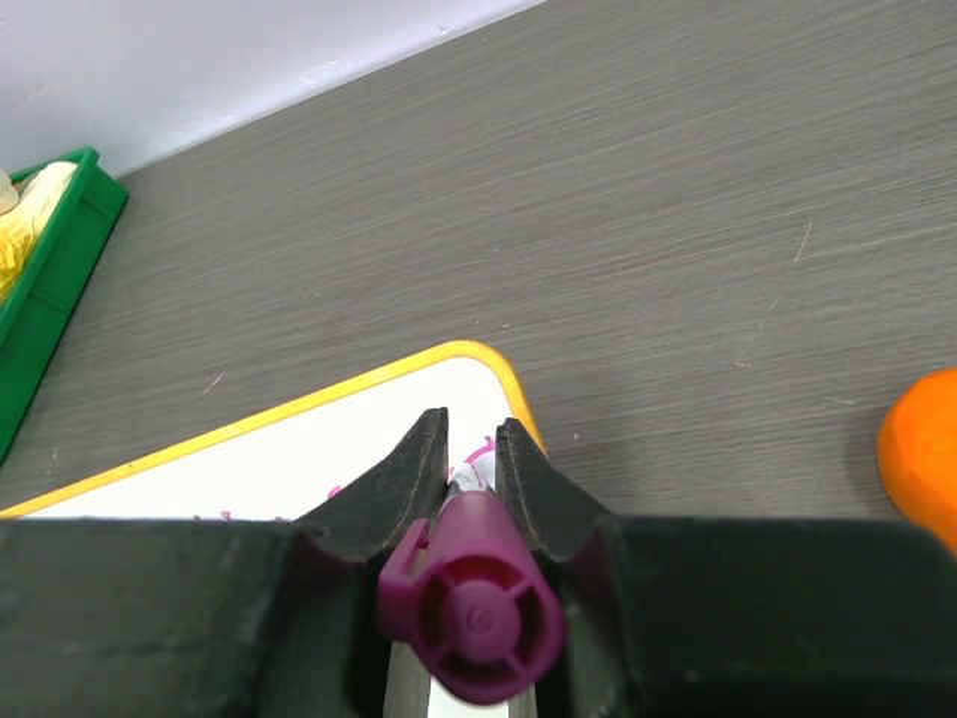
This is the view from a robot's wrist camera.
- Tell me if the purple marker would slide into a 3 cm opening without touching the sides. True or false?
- True
